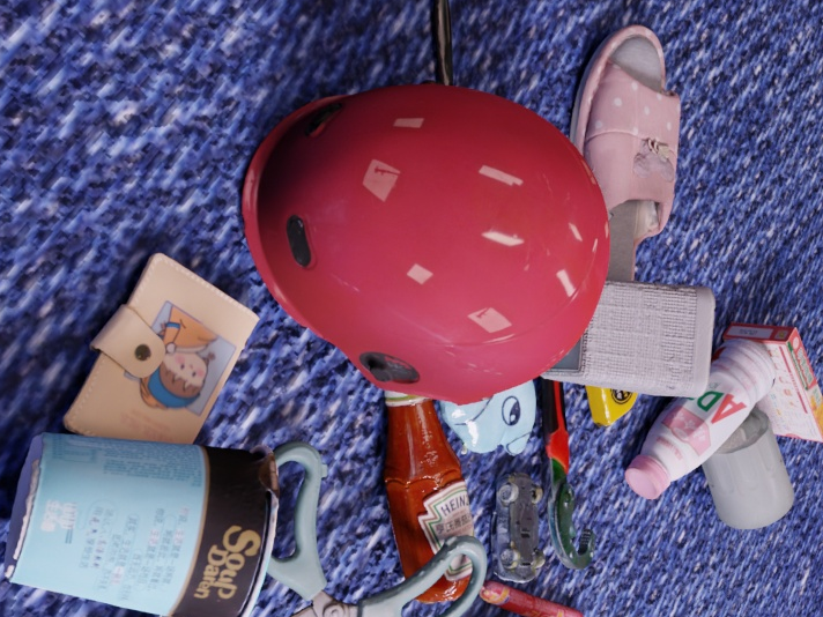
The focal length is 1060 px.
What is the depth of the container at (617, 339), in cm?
85.0
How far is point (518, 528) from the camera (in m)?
0.856
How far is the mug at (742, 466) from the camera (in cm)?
111.0
